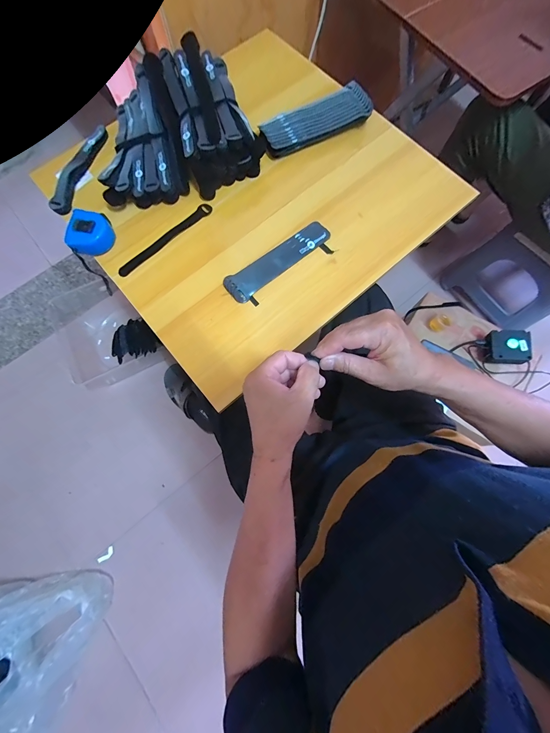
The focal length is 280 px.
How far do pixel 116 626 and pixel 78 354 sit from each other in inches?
31.85

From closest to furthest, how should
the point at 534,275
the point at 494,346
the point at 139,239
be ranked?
the point at 139,239 < the point at 494,346 < the point at 534,275

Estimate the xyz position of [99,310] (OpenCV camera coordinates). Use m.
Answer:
(-0.627, -0.198, 1.013)

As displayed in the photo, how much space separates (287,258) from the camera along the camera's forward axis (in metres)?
0.488

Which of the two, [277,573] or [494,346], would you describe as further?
[494,346]

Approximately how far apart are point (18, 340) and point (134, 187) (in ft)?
2.832

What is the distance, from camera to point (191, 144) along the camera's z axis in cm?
45.8

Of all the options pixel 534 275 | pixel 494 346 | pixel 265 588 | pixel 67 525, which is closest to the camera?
pixel 265 588

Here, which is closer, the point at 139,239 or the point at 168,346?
the point at 168,346

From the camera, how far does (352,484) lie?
1.207 ft

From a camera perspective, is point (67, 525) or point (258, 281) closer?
point (258, 281)

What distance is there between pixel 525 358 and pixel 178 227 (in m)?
0.791

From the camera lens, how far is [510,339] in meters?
0.661

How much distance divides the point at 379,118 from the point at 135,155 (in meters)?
0.462

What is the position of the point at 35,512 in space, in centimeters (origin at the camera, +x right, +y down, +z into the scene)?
(-73.3, 44.6, 86.8)

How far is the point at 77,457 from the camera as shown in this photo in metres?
0.920

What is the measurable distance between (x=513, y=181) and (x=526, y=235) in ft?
0.430

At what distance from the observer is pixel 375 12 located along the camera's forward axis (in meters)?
0.650

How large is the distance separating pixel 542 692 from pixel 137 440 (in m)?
0.953

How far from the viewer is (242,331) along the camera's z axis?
1.508 ft

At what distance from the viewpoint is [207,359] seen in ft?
1.463

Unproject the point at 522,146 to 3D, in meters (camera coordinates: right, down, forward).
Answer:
(0.526, -0.467, 0.604)

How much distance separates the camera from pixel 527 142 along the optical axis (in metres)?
0.597
